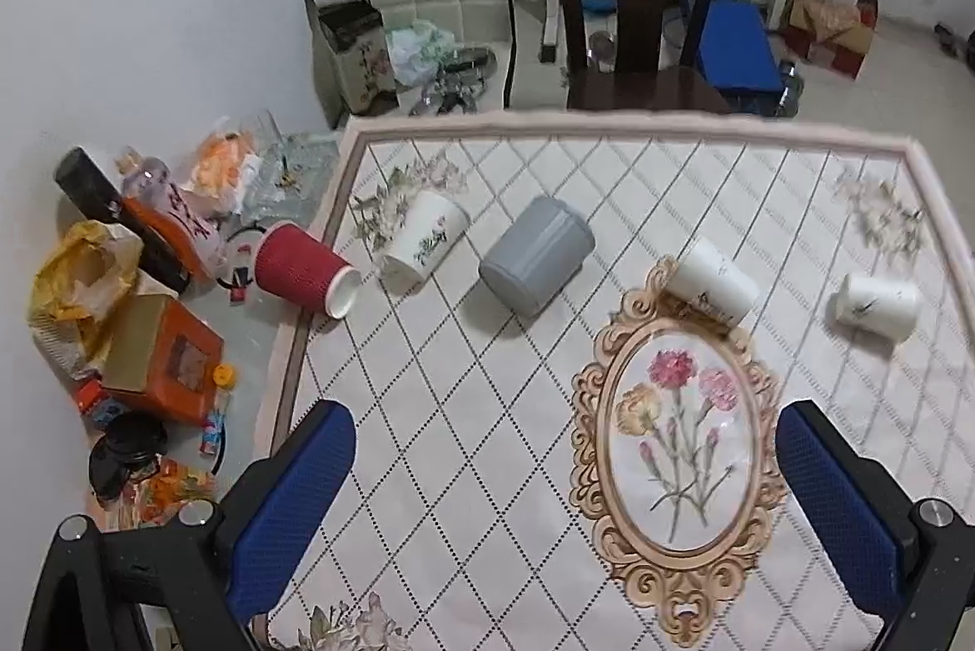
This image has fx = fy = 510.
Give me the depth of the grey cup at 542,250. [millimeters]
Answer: ~506 millimeters
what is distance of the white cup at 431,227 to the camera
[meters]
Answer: ~0.543 meters
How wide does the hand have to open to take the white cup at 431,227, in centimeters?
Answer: ~5.7 centimeters
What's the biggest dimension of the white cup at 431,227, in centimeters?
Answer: ~9.6 centimeters
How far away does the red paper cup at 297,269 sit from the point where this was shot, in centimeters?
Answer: ~50.1 centimeters
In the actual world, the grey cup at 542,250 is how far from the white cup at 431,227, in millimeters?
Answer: ~130 millimeters
